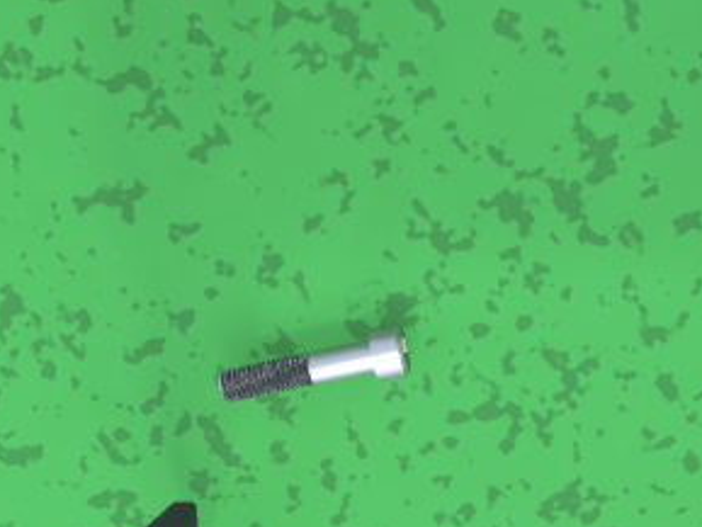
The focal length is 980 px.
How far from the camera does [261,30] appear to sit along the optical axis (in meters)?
0.136

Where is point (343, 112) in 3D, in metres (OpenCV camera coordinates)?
(-0.001, -0.021, 0.137)

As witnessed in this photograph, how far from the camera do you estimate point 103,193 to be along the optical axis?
144 millimetres

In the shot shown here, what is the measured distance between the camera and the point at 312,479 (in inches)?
5.91

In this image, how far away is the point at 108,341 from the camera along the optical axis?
149mm

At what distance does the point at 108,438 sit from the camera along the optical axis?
153 mm

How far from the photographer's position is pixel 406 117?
13.6 cm

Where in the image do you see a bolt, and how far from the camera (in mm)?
(321, 365), 139 mm

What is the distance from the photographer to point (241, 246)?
143 millimetres

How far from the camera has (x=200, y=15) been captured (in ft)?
0.448
